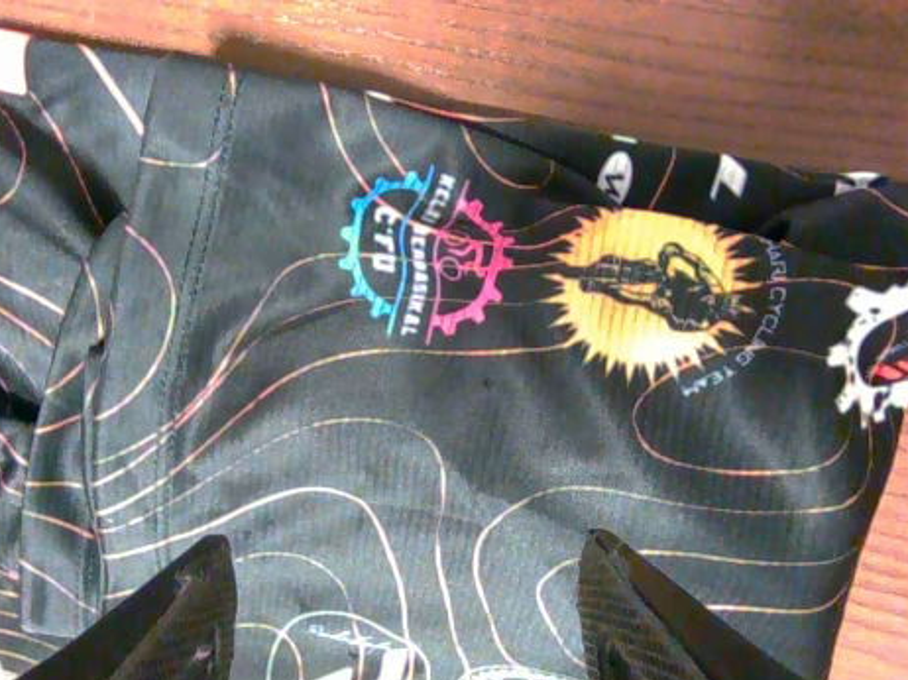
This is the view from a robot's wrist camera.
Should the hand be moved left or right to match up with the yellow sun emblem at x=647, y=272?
Right
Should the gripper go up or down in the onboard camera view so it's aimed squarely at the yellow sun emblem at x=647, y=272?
Up
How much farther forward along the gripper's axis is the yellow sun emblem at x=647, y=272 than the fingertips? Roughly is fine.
5 centimetres
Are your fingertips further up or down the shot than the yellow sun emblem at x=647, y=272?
Down
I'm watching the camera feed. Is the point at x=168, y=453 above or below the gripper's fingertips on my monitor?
Above
